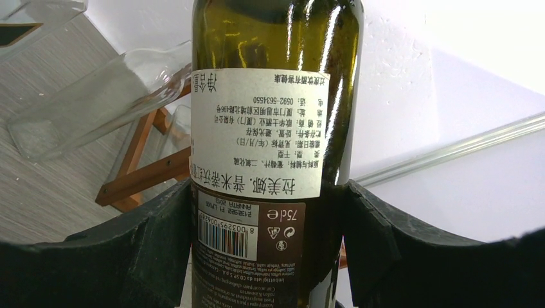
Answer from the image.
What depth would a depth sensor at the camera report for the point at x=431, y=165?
About 0.774 meters.

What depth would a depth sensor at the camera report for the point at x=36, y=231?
About 0.297 meters.

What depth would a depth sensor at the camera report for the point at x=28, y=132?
About 0.323 meters.

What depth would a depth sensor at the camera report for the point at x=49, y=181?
About 0.328 meters.

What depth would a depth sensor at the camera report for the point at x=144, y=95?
About 0.281 meters.

